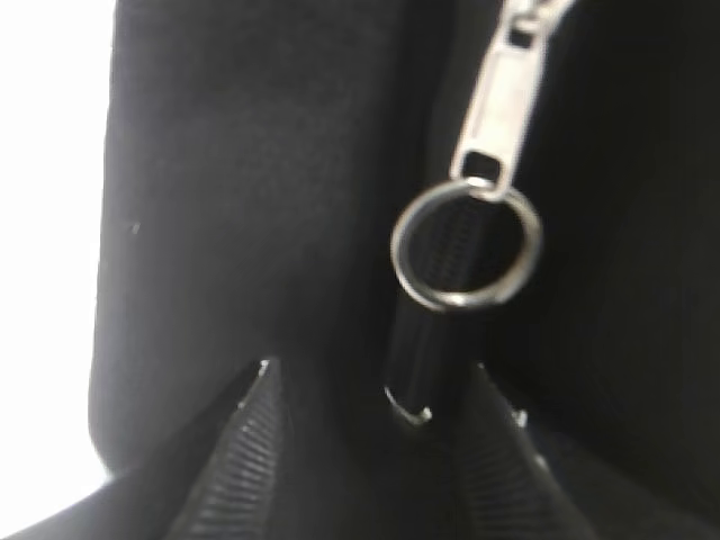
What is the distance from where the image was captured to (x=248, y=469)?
3.55 inches

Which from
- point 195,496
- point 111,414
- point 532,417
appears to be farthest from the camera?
point 111,414

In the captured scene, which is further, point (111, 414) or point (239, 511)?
point (111, 414)

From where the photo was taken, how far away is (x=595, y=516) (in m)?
0.066

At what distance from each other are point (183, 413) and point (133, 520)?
6.1cm

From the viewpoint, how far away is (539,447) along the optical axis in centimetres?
8.3

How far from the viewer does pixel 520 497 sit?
0.266 feet

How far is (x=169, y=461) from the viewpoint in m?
0.078

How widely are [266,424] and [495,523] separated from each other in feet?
0.140

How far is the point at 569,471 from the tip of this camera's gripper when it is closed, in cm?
5.1

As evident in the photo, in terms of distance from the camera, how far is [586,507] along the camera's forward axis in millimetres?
68

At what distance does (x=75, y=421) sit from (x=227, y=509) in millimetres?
62

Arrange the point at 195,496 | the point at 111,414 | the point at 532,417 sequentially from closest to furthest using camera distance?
the point at 195,496
the point at 532,417
the point at 111,414

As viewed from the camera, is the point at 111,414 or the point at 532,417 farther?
the point at 111,414

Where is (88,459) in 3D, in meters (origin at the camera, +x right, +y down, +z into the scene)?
(-0.057, 0.044, 0.117)

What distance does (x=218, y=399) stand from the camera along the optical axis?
0.096m

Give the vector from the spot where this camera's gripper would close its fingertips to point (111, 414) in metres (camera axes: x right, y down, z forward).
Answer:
(-0.056, 0.000, 0.001)

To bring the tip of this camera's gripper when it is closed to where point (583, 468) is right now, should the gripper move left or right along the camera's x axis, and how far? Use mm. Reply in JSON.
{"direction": "right", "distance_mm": 28}

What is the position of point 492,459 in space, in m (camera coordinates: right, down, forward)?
(0.022, 0.035, 0.095)

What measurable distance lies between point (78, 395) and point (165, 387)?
0.020 metres

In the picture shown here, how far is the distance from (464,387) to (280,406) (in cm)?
3.7

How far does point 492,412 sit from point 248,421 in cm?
4.1

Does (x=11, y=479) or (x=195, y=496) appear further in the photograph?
(x=11, y=479)

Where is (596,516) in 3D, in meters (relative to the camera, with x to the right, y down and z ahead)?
(0.028, 0.031, 0.066)

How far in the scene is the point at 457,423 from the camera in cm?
11.4

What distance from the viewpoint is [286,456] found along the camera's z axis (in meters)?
0.120
